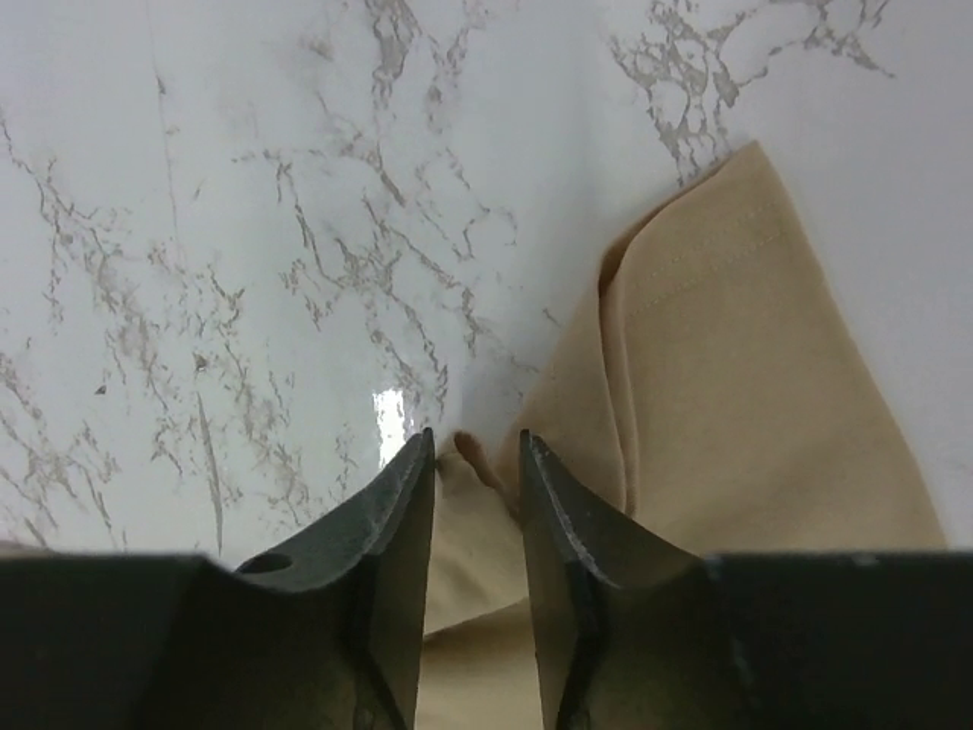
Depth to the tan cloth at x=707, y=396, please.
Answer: 0.160 m.
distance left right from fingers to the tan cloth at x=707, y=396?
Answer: Right: 0.062 m.
